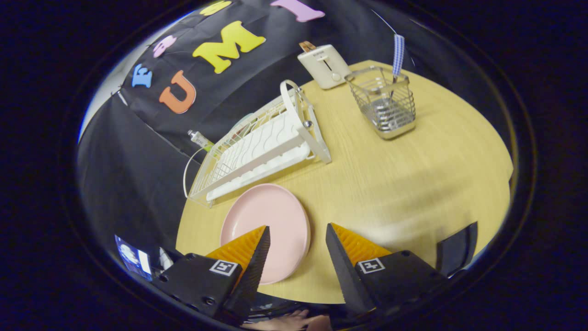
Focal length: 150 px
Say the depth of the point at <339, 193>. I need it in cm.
~20.7 cm

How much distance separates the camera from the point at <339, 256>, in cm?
~8.9 cm

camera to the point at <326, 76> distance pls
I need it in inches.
~13.7 in

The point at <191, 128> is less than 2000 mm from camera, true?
yep

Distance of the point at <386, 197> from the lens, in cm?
~16.0 cm

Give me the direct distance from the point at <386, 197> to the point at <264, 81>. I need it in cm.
~78.1 cm

